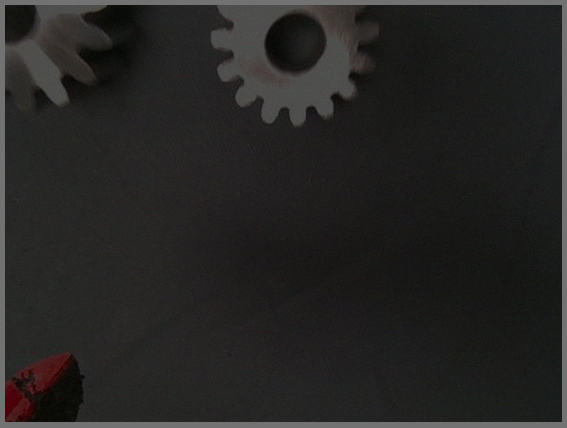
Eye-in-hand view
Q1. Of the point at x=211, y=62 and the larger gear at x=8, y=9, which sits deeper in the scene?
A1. That's the point at x=211, y=62.

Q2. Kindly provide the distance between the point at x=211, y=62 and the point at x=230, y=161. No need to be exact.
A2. I get 3 cm.

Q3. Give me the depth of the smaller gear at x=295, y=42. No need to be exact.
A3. Close to 14 cm.

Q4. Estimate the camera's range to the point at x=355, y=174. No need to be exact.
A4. Roughly 17 cm from the viewpoint.

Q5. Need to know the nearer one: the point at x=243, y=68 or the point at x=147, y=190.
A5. The point at x=243, y=68 is in front.

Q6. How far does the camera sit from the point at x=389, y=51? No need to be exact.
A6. The depth is 15 cm.

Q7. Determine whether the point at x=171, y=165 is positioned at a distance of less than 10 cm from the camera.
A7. no

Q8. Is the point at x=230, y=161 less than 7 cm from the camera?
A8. no

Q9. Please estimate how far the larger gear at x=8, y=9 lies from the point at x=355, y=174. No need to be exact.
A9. My estimate is 11 cm.

